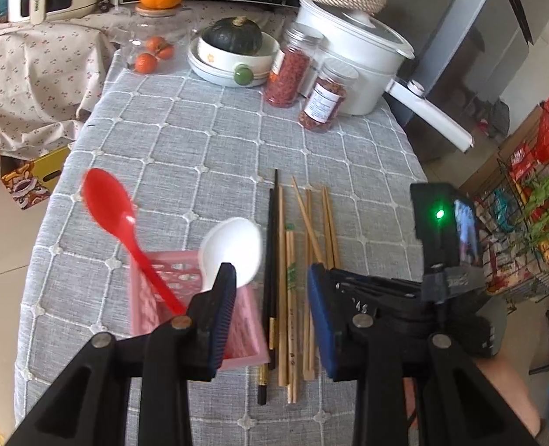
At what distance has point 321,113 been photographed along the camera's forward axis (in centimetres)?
39.5

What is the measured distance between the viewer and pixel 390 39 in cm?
37.0

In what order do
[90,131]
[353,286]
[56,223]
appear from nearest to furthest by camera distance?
[353,286]
[56,223]
[90,131]

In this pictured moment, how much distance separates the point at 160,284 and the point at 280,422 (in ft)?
0.556

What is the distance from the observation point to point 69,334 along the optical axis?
18.1cm

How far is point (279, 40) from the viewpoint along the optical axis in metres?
0.570

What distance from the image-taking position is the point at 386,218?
1.221 feet

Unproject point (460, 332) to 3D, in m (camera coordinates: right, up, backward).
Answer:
(0.100, -0.061, -0.111)

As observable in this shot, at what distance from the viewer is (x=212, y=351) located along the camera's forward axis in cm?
7.3

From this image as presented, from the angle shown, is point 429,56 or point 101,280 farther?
point 429,56

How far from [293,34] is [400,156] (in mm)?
298

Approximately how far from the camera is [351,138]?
44.8cm

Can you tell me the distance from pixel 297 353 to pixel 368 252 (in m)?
0.161

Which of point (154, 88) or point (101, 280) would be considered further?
point (154, 88)

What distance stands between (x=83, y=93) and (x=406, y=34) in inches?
30.83

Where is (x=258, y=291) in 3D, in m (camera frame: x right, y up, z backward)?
(-0.016, -0.069, -0.266)

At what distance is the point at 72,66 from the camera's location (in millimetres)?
359

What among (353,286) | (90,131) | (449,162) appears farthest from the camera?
(449,162)

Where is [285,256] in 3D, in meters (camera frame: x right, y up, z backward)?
(0.012, -0.036, -0.293)

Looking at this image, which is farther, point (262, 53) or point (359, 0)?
point (262, 53)

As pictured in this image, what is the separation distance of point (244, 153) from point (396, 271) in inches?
10.21

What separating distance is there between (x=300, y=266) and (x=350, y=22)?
0.412 meters

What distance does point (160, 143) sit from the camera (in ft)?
1.068
